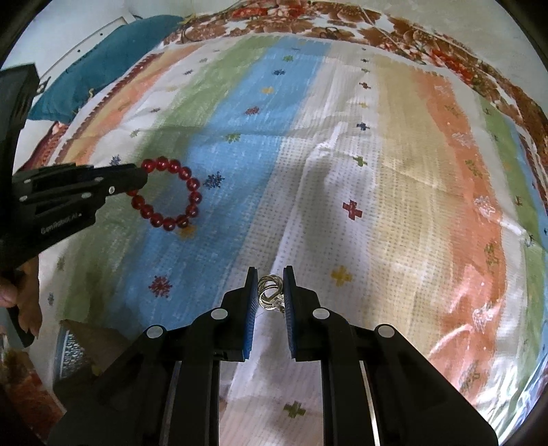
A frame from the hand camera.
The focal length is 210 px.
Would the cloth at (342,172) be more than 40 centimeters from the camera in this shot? Nope.
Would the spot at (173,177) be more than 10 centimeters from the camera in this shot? Yep.
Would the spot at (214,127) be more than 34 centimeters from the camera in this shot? Nope.
